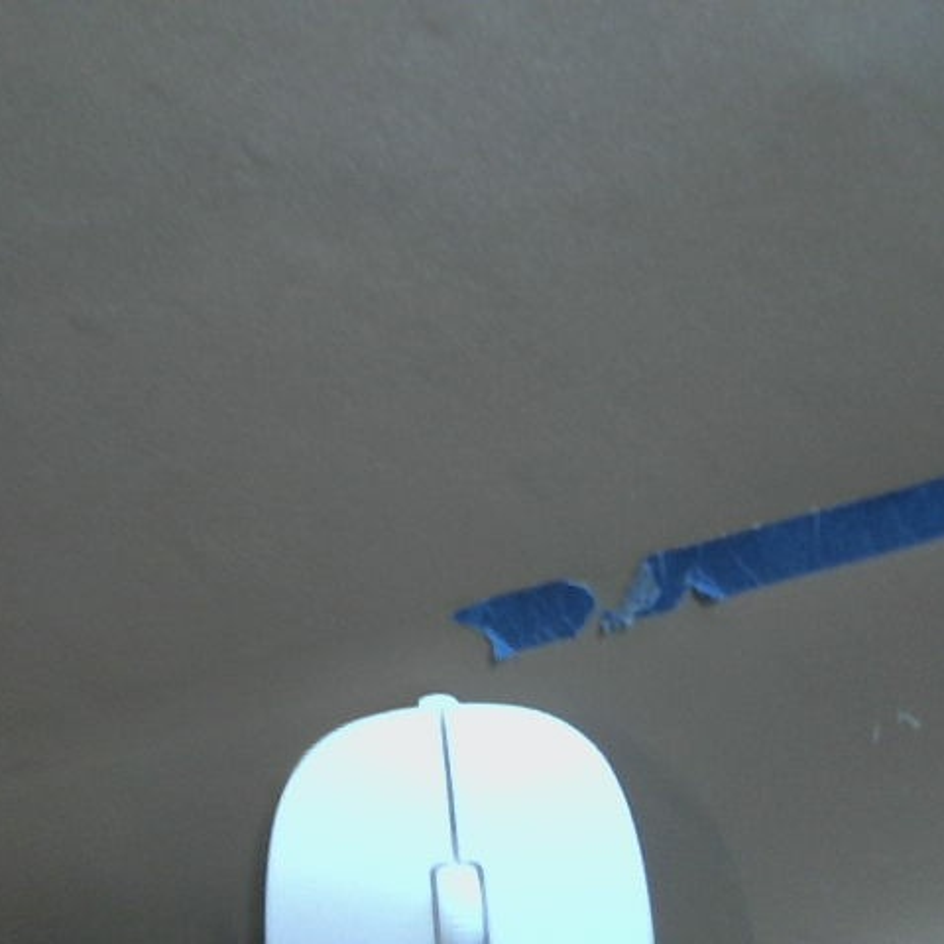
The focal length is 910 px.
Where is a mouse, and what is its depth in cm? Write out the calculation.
Location: (445, 821)
Edge pixels: (274, 819), (632, 819)
Size in the image = 632 - 274 = 358 px
Physical size ≈ 5.3 cm
Distance from the camera = focal length × physical size / size in the image = 910 × 5.3 / 358 = 13.5 cm
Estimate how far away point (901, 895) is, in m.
0.16
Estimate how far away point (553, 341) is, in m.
0.14
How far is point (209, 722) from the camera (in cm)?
14.8
